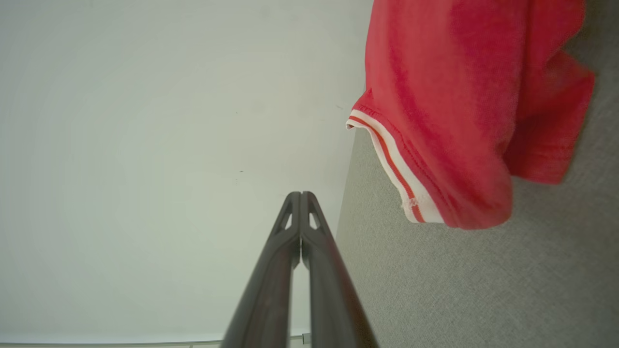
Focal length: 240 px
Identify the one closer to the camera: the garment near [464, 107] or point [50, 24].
The garment near [464, 107].
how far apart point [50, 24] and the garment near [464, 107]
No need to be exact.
67 centimetres.
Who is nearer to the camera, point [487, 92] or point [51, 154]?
Point [487, 92].
